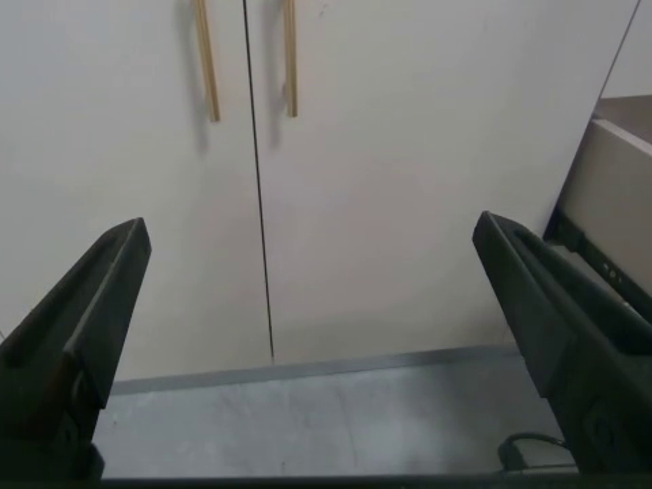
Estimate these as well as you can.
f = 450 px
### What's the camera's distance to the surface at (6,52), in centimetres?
38.5 centimetres.

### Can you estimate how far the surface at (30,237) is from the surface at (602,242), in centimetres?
70.0 centimetres.

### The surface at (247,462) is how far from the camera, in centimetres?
71.1 centimetres.

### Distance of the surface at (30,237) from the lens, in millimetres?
503 millimetres.

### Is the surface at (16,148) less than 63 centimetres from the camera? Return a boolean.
True

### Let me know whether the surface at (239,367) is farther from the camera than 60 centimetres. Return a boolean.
True

